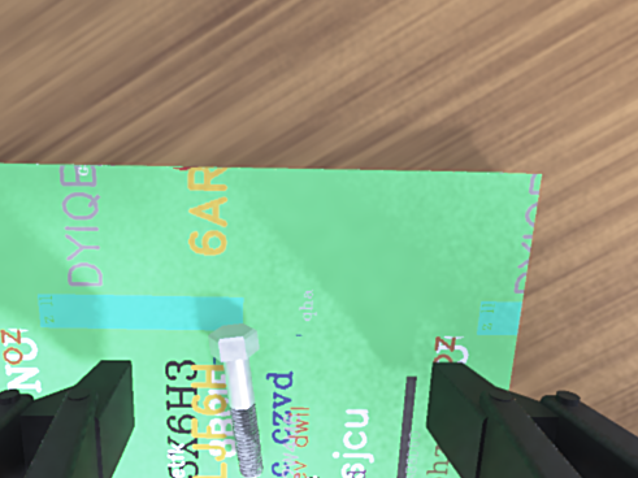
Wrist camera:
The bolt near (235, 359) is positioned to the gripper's left.
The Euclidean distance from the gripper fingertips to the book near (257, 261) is 3.8 cm.
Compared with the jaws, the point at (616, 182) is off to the right.
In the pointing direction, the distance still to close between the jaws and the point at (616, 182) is 3.2 cm.
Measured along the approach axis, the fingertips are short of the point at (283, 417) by 1.6 cm.
